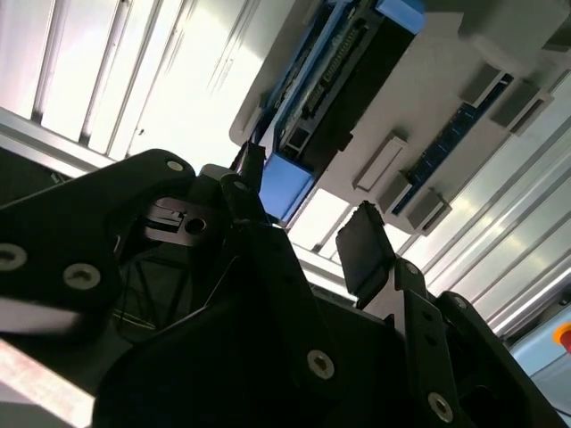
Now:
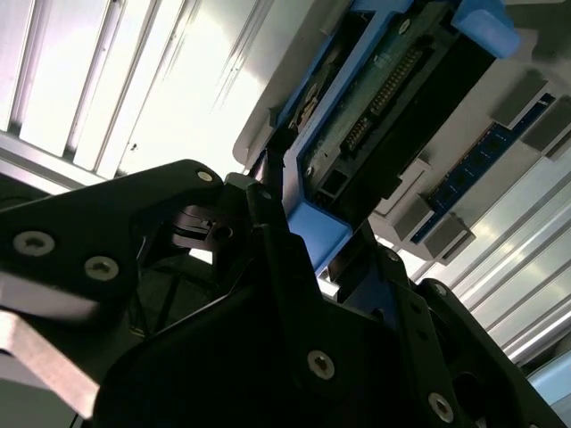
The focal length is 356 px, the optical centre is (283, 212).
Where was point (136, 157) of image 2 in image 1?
[142, 141]
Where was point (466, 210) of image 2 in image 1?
[444, 185]
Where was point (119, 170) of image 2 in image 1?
[128, 153]
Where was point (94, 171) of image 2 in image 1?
[106, 154]
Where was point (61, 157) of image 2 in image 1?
[77, 142]
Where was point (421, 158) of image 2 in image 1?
[398, 136]
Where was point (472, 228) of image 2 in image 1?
[451, 202]
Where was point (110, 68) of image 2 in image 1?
[119, 61]
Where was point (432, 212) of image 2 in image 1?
[410, 185]
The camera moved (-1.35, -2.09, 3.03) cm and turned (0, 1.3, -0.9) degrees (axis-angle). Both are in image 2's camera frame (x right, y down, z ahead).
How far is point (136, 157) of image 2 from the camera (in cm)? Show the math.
Same point in image 1: (142, 141)
Lens distortion: small
Corrected for the turn = (142, 141) rotated by (0, -1.3, 0.9) degrees = (134, 138)
Disparity in y = 138 - 157 = -19 px
Pixels from centre = 138 - 212 = -74 px
Depth = (focal length · move down - pixels from centre · move ahead) / disparity = (356 · (-2.09) - (-74) · 3.03) / (-19) = (-744.04 - (-224.22)) / (-19) = -519.82 / (-19) = 27.4 cm
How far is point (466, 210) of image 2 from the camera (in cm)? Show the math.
Same point in image 1: (444, 185)
Lens distortion: small
Corrected for the turn = (444, 185) rotated by (0, -1.3, 0.9) degrees = (435, 188)
Disparity in x = 435 - 466 = -31 px
Pixels from centre = 435 - 283 = 152 px
Depth = (focal length · move right - pixels from centre · move ahead) / disparity = (356 · (-1.35) - 152 · 3.03) / (-31) = (-480.6 - 460.56) / (-31) = -941.16 / (-31) = 30.4 cm
